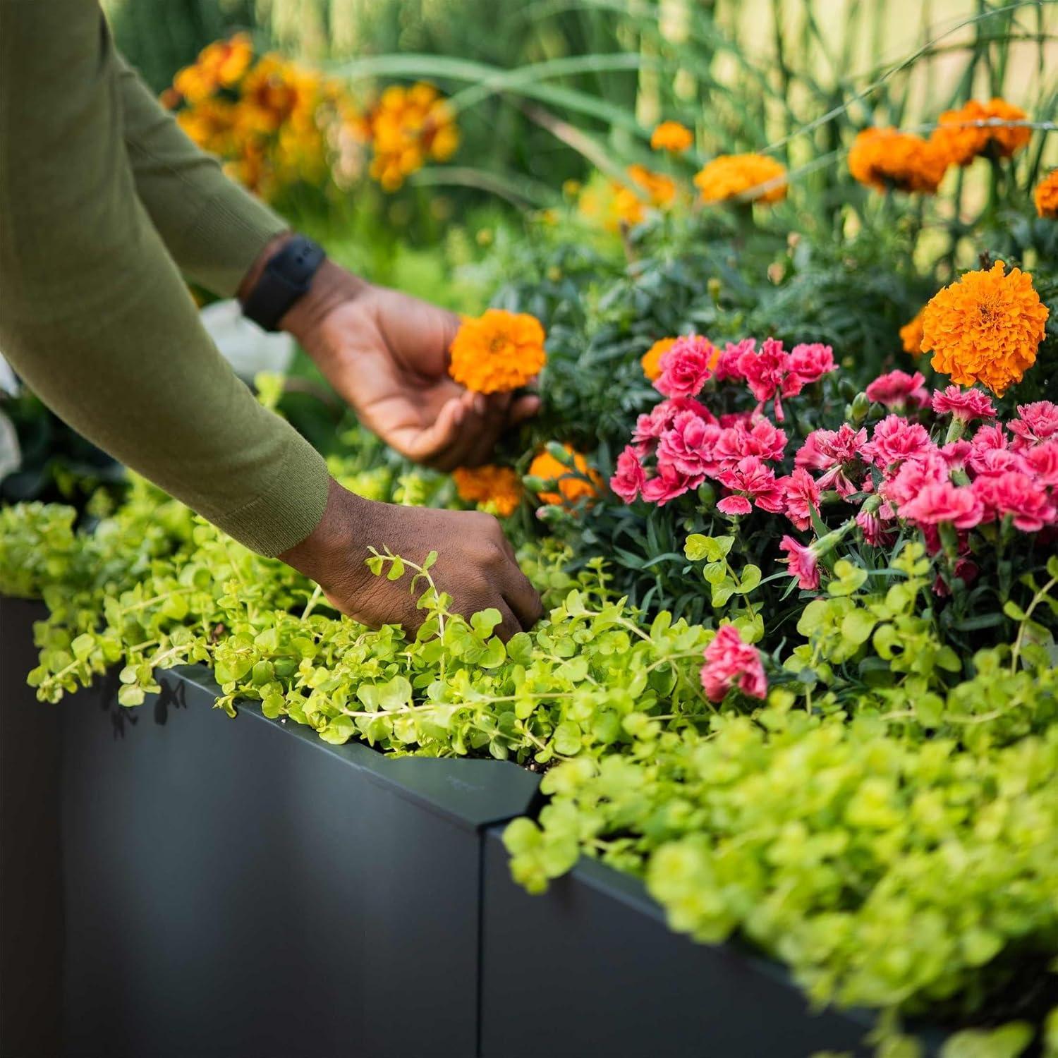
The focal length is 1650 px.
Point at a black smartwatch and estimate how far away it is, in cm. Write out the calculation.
Pixel: (283, 281)
Edges: (254, 321), (312, 241)
Size in pixels = sqrt((312 - 254)^2 + (321 - 241)^2) = 99 px
Physical size ≈ 8.2 cm
Depth = focal length * physical size / size in pixels = 1650 * 8.2 / 99 = 136.7 cm
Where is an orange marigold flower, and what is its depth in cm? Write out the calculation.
Pixel: (985, 328)
Edges: (939, 370), (1032, 285)
Size in pixels = sqrt((1032 - 939)^2 + (370 - 285)^2) = 126 px
Physical size ≈ 7.6 cm
Depth = focal length * physical size / size in pixels = 1650 * 7.6 / 126 = 99.5 cm
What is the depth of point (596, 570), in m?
1.158
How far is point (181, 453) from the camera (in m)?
0.932
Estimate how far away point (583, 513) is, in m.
1.182
